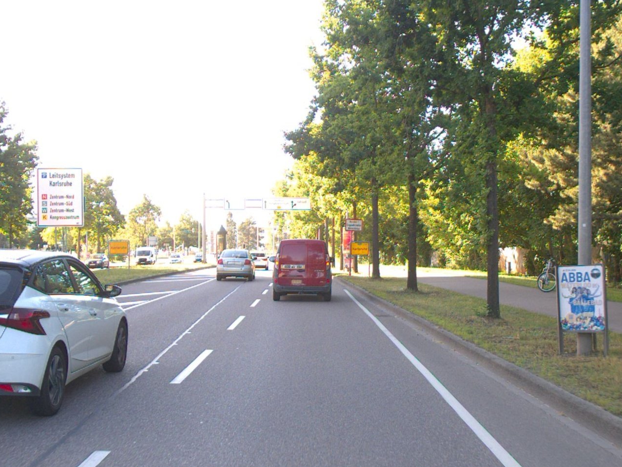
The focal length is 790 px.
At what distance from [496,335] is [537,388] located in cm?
390

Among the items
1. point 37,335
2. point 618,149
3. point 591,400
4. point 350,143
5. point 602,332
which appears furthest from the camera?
point 350,143

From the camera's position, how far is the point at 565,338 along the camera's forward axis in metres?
12.2

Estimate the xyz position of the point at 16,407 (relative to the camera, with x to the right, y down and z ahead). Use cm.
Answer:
(-230, 130, 621)

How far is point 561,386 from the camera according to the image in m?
8.02

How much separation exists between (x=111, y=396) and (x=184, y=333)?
603 centimetres

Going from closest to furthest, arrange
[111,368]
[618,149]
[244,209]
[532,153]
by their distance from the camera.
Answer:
[111,368], [618,149], [532,153], [244,209]

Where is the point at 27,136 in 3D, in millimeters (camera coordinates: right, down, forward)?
(-20311, -6632, 57066)

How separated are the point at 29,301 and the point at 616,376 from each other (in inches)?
244

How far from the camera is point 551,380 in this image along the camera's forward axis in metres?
8.41

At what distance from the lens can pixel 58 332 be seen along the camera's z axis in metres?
7.12

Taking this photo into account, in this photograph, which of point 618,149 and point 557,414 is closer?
point 557,414

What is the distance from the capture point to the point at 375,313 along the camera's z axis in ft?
60.8

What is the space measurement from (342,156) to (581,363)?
27283 mm

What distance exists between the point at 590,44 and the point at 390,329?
6.25 m

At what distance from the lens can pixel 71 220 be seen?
28.1 meters

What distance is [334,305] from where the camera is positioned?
21.3m

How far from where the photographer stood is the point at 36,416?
21.7 ft

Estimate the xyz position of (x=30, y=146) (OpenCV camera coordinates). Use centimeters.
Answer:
(-2043, -607, 5811)

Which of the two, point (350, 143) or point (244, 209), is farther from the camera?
point (244, 209)

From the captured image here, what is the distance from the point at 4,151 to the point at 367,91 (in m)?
38.7

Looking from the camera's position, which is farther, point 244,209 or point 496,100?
point 244,209

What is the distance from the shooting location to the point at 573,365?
9.22 m
